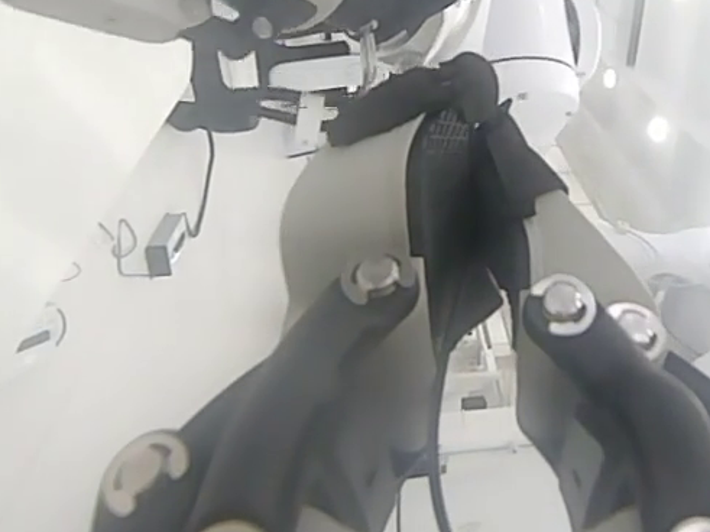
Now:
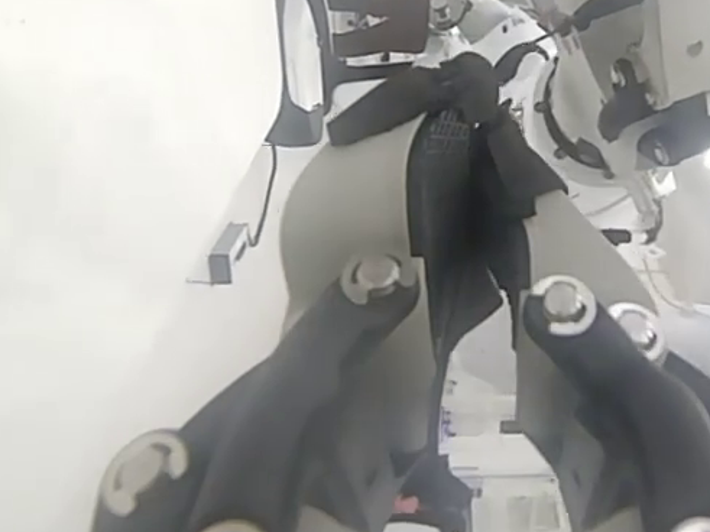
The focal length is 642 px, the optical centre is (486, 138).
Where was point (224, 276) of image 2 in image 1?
[163, 268]
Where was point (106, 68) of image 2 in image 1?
out of view
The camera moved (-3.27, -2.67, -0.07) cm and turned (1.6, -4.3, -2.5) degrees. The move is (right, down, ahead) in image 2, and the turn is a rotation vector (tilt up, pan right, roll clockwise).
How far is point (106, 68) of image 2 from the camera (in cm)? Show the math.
Same point in image 1: out of view, so can't triangulate
Estimated depth ≈ 36.5 cm
